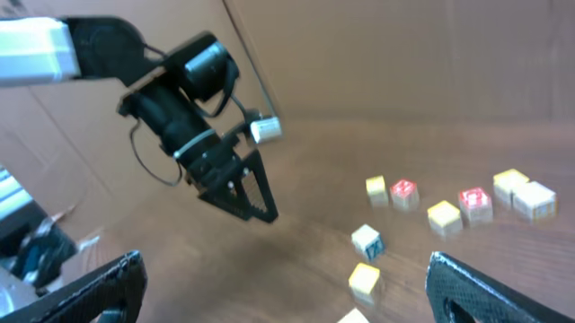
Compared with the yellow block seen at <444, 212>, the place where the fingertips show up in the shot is lower.
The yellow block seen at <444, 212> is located 14.5 inches from the end effector's fingertips.
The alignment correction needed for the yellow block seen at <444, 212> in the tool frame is 8.4 inches right and 6.1 inches down.
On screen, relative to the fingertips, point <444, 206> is higher.
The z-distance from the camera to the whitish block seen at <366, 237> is 16.0 inches.
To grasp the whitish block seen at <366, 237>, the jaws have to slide right.
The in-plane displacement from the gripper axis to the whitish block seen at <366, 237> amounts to 4.4 inches right and 7.7 inches down.
